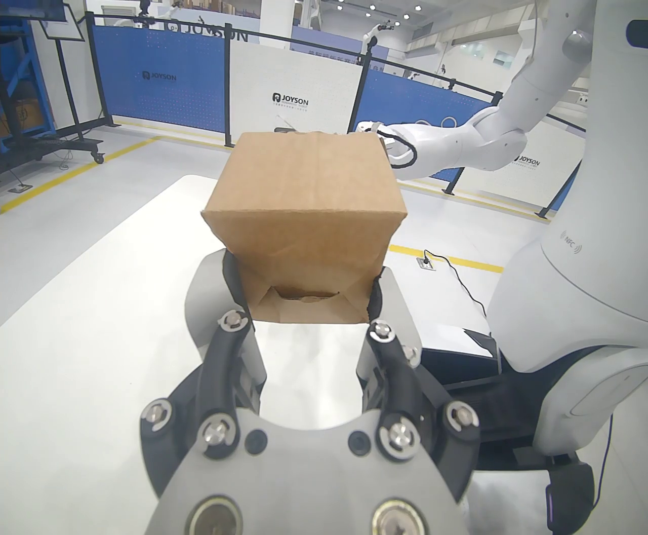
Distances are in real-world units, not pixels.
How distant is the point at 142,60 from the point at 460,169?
3937 mm

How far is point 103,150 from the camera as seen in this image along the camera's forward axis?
90.11 inches

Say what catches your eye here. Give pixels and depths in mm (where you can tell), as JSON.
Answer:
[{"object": "black cable", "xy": [465, 289]}, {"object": "floor socket", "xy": [426, 262], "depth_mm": 1782}]

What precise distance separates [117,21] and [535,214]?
18.383 feet

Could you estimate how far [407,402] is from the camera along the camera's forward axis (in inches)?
2.58

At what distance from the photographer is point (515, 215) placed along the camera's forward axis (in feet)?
9.613

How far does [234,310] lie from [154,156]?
2.991 metres

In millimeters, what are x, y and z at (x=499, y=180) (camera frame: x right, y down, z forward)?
(2491, -1207, 3057)

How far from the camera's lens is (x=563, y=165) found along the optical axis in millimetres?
2820

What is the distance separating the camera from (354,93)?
100.67 inches

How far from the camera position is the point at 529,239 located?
8.073ft

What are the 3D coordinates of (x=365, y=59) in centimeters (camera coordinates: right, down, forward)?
(57.0, -216.4, 235.5)

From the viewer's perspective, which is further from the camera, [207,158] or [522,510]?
[207,158]

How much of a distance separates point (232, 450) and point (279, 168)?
0.327ft

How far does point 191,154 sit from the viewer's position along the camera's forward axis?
2.589 m

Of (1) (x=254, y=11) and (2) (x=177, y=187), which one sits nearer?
(2) (x=177, y=187)

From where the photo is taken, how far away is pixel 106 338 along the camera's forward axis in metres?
0.308

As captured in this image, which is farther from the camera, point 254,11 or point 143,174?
point 254,11
